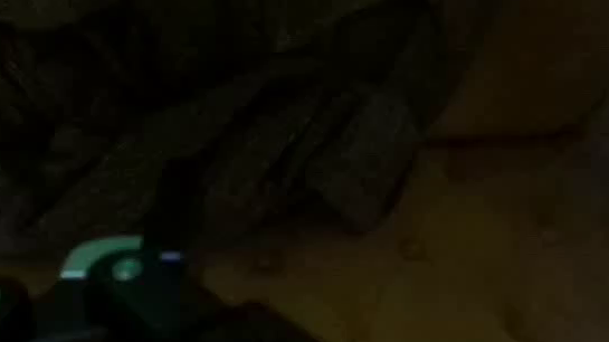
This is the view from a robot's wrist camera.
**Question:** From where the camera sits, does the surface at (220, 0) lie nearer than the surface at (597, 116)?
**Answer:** yes

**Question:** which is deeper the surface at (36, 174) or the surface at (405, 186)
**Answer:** the surface at (405, 186)

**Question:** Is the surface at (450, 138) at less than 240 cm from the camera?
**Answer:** yes

